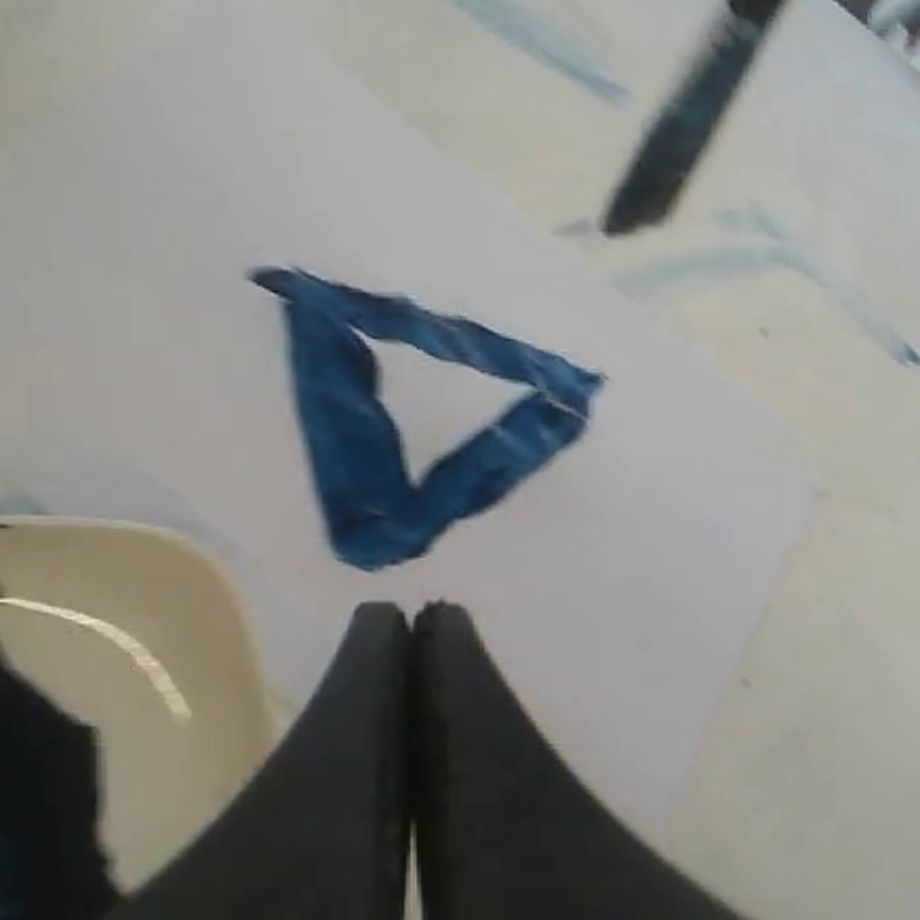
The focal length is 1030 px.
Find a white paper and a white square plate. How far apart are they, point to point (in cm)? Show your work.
White paper: at (108, 222), depth ≈ 36.7 cm
White square plate: at (192, 620), depth ≈ 30.6 cm
Difference across the image ≈ 13.4 cm
Depth difference = 36.7 - 30.6 = 6.1 cm
Distance = sqrt(difference across the image^2 + depth difference^2) = sqrt(13.4^2 + 6.1^2) = 14.7 cm
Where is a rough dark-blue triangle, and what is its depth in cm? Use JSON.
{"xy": [411, 411], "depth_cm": 37.9}
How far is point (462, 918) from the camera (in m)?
0.063
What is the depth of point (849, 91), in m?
0.554
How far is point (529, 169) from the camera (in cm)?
45.6
